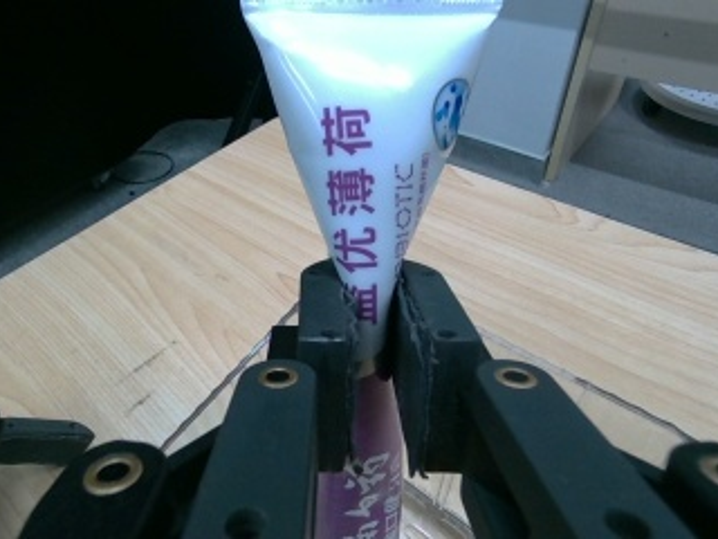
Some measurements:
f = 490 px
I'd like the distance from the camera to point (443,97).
Approximately 7.8 cm.
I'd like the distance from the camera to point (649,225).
Approximately 127.4 cm.
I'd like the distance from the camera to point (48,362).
Approximately 27.6 cm.
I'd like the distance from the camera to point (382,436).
Approximately 10.4 cm.
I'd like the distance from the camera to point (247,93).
Approximately 135.8 cm.
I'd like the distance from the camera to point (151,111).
Approximately 148.7 cm.
